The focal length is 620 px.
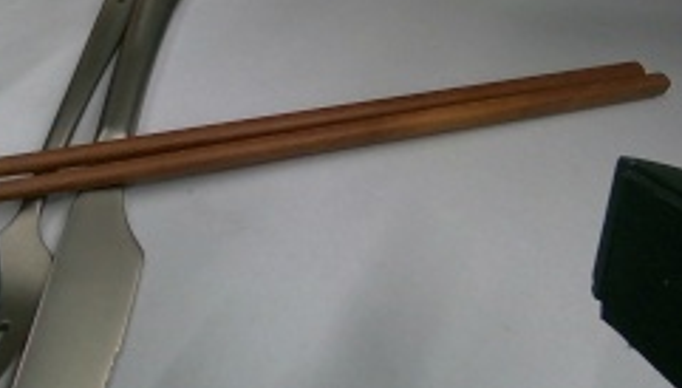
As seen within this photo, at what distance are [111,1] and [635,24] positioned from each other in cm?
21.6

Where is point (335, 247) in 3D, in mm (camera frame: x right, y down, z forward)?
(-2, 14, 170)

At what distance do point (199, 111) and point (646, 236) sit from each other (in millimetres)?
133

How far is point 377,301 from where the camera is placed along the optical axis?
0.534 ft

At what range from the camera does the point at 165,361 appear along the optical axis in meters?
0.139

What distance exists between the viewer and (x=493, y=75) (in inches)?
9.14

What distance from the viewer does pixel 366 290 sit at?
164 millimetres

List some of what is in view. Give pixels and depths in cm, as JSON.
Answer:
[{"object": "brown chopsticks", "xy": [318, 126], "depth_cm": 18.4}]

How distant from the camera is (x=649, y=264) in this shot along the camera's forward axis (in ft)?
0.290

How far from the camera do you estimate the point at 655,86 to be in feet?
0.780

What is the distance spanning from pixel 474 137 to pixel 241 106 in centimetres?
7.6

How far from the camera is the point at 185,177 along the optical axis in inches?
6.70

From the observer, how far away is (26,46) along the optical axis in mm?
186

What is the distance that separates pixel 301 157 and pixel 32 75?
0.089 m

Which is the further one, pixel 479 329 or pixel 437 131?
pixel 437 131

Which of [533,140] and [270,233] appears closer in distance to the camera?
[270,233]

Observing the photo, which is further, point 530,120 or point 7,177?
point 530,120

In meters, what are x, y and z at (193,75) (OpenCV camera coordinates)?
(-0.048, -0.039, 0.196)
